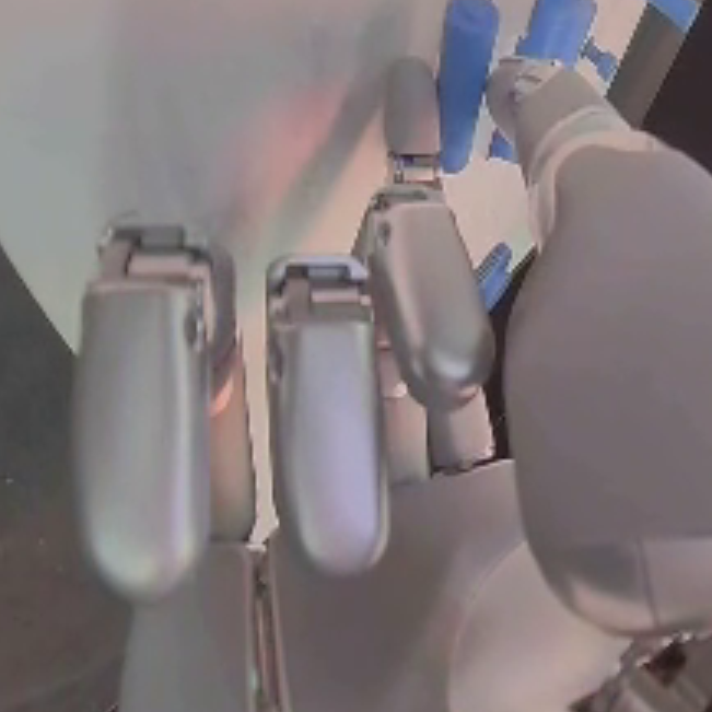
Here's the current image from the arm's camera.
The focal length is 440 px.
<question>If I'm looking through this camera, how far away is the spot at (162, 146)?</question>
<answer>around 9.1cm</answer>
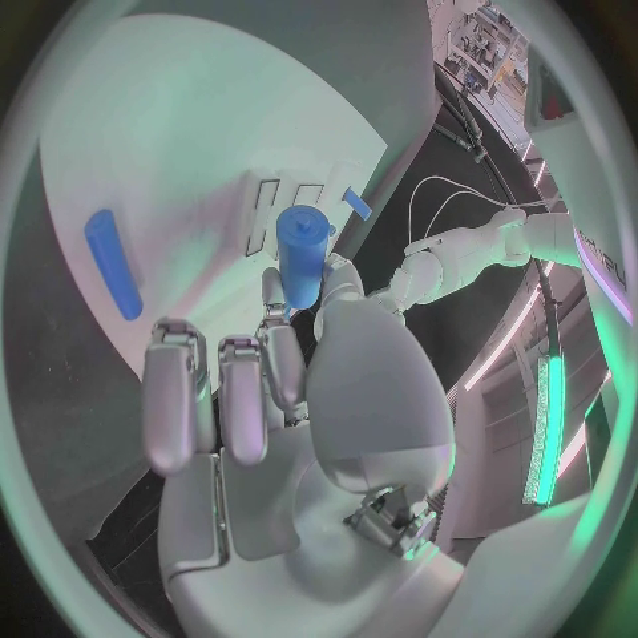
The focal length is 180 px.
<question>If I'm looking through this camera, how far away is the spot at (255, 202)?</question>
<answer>around 11.2cm</answer>
